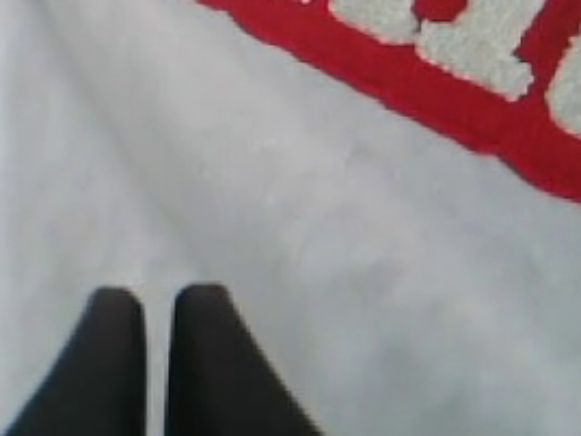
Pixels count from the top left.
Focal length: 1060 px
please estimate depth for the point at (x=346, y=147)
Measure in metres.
0.249 m
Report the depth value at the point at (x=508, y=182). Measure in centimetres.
23.6 cm
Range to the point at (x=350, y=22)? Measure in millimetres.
254 mm
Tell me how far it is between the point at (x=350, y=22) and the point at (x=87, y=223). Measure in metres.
0.085 m
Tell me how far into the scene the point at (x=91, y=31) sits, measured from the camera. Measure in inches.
10.9 in
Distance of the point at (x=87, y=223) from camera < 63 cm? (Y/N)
Y
